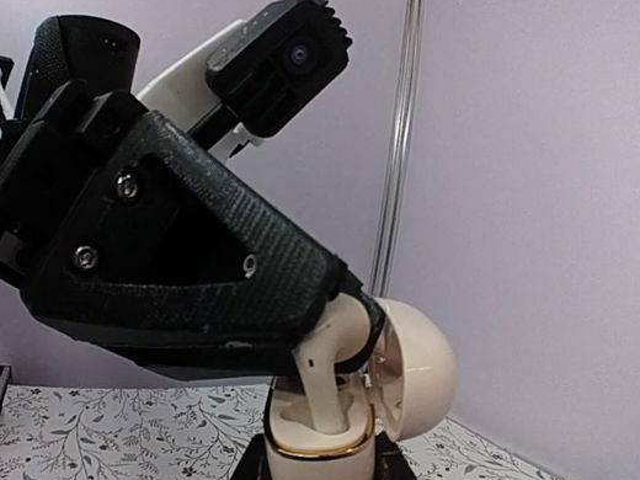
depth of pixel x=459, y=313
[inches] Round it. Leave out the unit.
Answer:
29
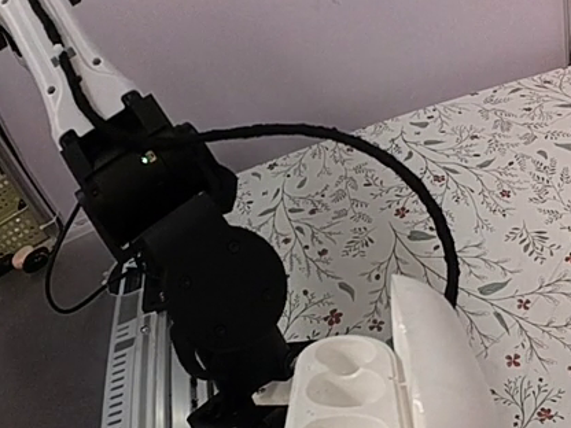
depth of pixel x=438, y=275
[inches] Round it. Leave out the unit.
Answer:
18
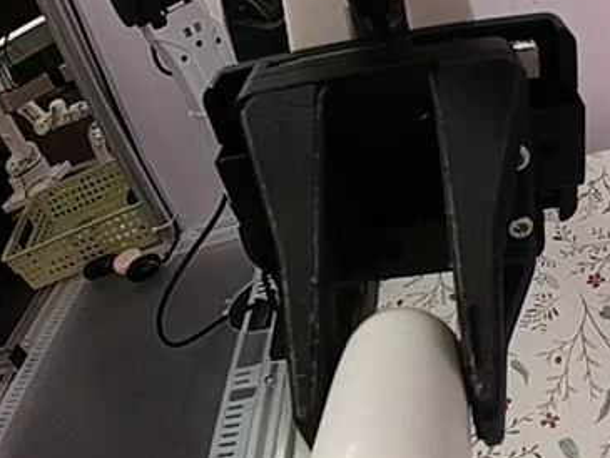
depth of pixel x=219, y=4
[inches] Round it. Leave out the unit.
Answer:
11
